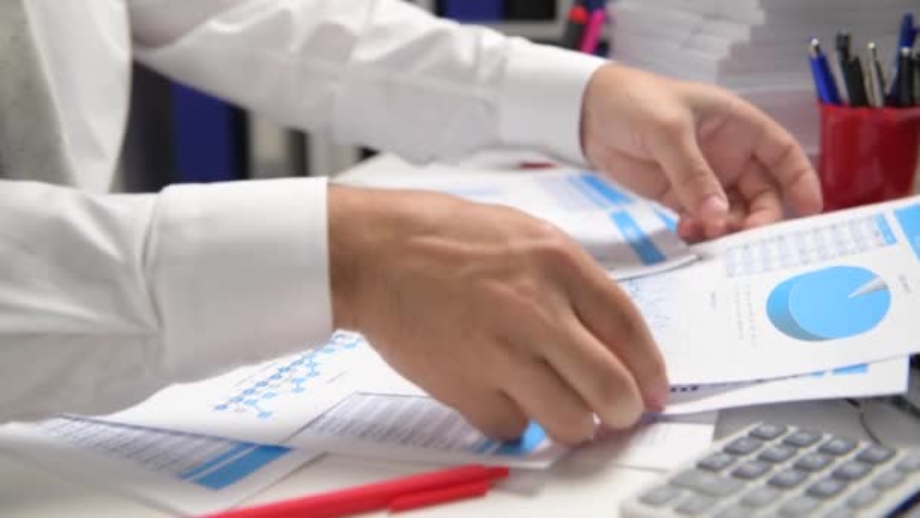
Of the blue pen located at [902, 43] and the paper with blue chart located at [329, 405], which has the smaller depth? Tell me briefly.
Looks like the paper with blue chart.

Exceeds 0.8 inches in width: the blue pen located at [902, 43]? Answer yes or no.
No.

